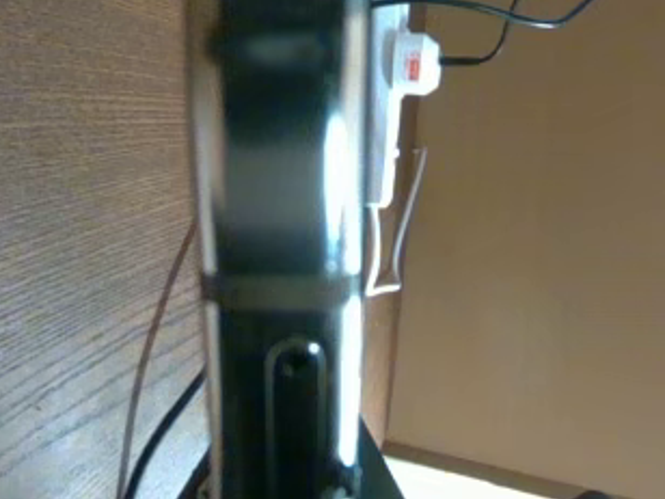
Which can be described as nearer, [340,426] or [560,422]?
[340,426]

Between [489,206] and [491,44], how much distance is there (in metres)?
0.213

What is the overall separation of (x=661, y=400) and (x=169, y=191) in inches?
33.24

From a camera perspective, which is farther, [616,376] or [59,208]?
[616,376]

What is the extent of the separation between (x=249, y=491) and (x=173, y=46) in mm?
224

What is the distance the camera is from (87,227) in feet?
0.715

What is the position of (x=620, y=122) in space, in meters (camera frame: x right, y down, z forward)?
(0.362, -0.161, 0.883)

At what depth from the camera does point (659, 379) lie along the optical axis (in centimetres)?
92.3

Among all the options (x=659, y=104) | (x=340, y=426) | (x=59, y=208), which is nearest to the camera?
(x=340, y=426)

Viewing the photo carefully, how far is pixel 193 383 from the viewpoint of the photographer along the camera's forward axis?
0.317 meters

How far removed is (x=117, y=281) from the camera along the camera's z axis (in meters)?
0.240

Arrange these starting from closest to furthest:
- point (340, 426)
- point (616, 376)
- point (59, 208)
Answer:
point (340, 426), point (59, 208), point (616, 376)

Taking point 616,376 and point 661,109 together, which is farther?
point 616,376

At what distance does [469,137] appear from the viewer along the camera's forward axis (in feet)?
3.085

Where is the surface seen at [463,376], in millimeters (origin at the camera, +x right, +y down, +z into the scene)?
(180, 176, 999)

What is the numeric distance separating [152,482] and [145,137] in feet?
0.463

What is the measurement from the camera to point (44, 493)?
8.45 inches

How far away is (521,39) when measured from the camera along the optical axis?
90.2 centimetres

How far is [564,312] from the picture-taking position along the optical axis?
94.3 cm

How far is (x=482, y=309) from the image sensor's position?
3.196 ft

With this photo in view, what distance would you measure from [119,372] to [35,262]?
0.069 m

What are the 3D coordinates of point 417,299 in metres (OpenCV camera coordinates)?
(0.118, 0.068, 0.998)

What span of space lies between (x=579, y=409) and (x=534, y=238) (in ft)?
0.772
